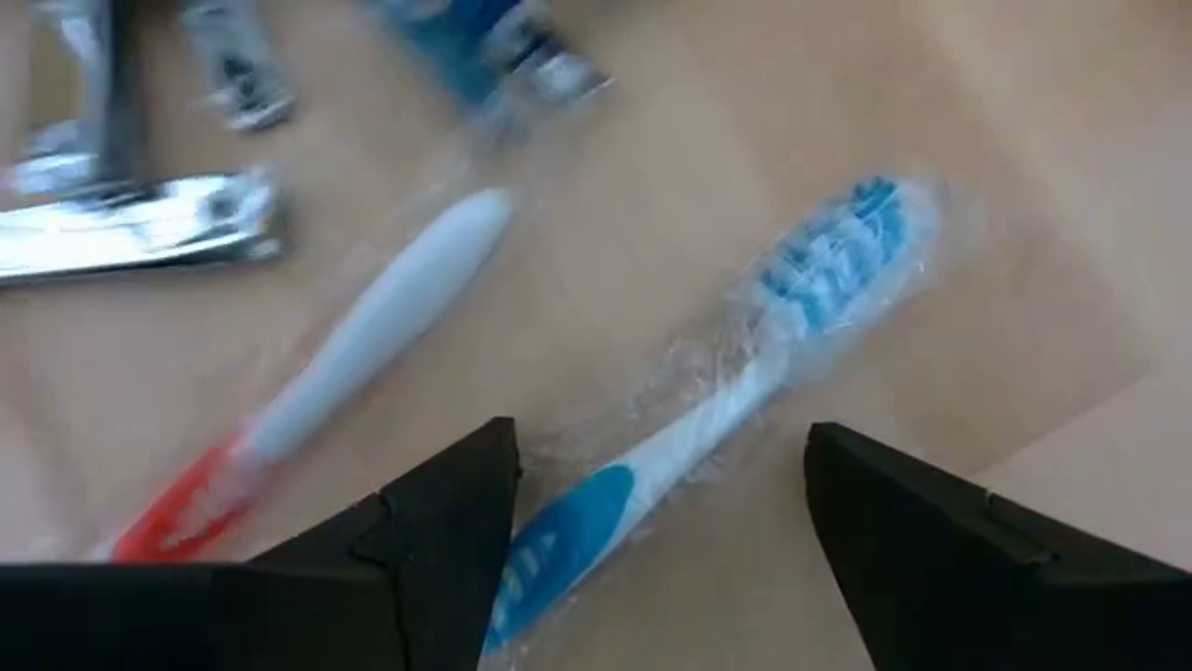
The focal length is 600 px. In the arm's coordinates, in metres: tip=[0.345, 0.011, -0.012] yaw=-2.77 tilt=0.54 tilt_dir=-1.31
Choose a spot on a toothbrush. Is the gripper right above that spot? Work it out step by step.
Toothbrush: at (423, 280)
Where the gripper would land: (656, 440)
Offset right in the picture ≈ -0.041 m
Offset up in the picture ≈ 0.025 m
Picture right, in the arm's axes = (cos(yaw), sin(yaw)) = (cos(-2.77), sin(-2.77)) = (-0.932, -0.363)
Picture up, in the arm's axes = (-sin(yaw), cos(yaw)) = (0.363, -0.932)
Move = offset right × picture right + offset up × picture up = -0.041 × (-0.932, -0.363) + 0.025 × (0.363, -0.932) = (0.047, -0.008) m
Goal = tip + move = (0.345, 0.011) + (0.047, -0.008) = (0.392, 0.003) m
Length of the move = √(0.047² + (-0.008)²) = 0.048 m
Lined up (within 0.02 m)? 0.048 ≥ 0.02, so no
